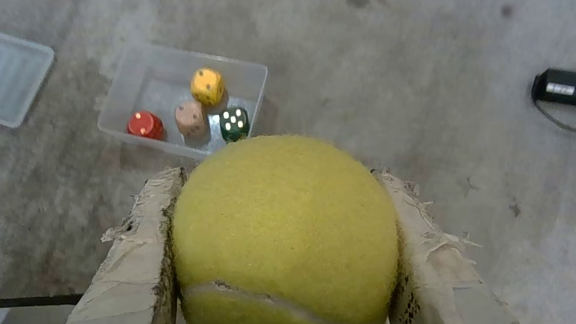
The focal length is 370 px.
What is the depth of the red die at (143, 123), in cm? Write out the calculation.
True size ~ 6.0 cm
Endpoints: (129, 121), (163, 127)
Apparent size = sqrt((163 - 129)**2 + (127 - 121)**2) = 35 px
Depth = focal length * true size / apparent size = 370 * 6.0 / 35 = 63.4 cm
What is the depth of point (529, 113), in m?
0.654
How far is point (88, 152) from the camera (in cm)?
71.7
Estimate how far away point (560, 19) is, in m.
0.684
